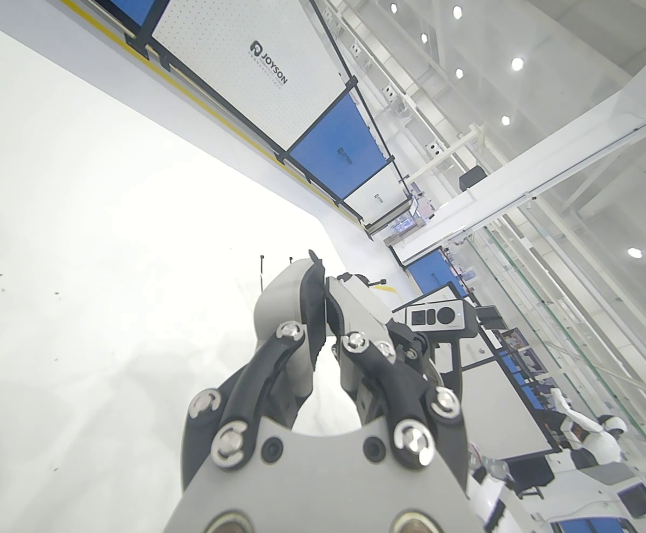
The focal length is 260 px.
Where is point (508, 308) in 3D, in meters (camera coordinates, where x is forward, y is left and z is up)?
(4.118, -3.193, -0.721)

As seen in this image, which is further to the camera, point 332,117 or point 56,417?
point 332,117

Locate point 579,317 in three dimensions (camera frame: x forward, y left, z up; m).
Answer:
(3.572, -3.928, -0.764)

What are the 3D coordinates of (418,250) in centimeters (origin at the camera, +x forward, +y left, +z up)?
(379.9, -149.5, 24.9)

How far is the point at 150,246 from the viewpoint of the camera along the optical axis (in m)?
0.259

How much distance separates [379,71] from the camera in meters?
4.347

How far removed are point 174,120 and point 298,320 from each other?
1814 millimetres

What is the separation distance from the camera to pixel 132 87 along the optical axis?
51.21 inches

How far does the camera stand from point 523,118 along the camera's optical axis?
3357 mm

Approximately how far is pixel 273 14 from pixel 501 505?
7.053ft

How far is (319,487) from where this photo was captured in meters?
0.051

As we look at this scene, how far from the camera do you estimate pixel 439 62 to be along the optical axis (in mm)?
4041

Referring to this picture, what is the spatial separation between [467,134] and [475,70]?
0.837 metres

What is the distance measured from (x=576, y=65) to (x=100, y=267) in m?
4.203

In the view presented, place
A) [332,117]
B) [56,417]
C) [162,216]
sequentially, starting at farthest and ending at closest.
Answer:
[332,117] → [162,216] → [56,417]

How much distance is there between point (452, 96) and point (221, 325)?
5.412 metres

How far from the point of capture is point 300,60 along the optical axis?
173.5 cm

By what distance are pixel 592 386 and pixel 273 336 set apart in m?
5.597

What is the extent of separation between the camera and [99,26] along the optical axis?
51.63 inches

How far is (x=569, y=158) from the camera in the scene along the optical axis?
2.705 meters

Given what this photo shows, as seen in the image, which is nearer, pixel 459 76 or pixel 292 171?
pixel 292 171

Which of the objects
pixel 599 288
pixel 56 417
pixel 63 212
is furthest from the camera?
pixel 599 288

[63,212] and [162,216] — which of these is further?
[162,216]
